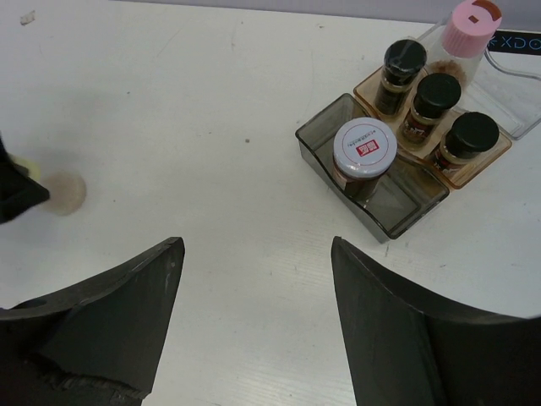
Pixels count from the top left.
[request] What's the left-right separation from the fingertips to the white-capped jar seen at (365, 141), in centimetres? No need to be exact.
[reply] 10cm to the right
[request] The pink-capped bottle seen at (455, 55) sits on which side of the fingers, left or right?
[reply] right
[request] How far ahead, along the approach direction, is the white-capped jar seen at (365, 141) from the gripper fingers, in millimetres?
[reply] 175mm
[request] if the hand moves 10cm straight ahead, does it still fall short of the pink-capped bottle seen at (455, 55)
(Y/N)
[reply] Y
